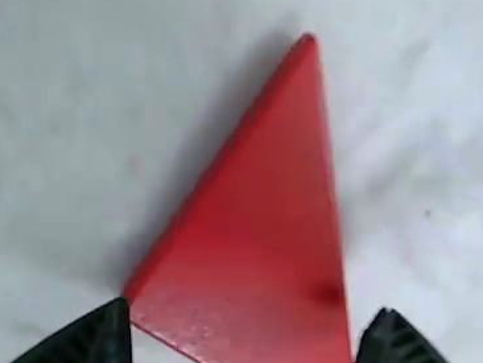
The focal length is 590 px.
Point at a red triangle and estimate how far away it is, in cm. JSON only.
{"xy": [240, 285], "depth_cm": 12.8}
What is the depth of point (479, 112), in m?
0.124
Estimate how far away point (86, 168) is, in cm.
12.3
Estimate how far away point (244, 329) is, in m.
0.131
